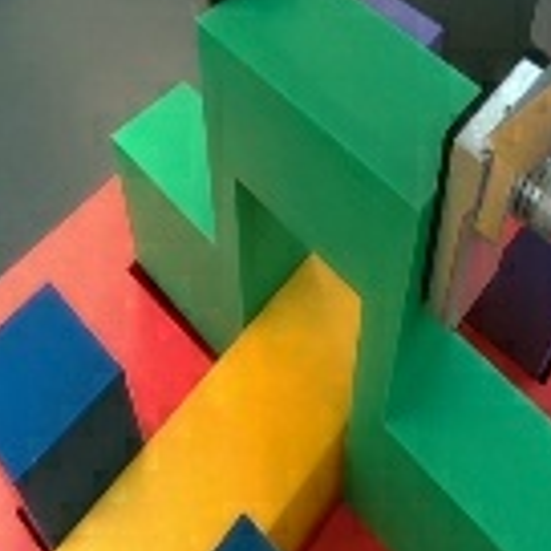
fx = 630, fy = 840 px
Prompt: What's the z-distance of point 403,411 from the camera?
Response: It's about 15.6 cm away.

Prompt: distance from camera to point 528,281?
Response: Roughly 18.9 cm from the viewpoint.

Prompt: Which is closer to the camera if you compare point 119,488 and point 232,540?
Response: It looks like point 232,540 is nearer.

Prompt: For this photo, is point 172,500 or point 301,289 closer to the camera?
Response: Point 172,500, it seems.

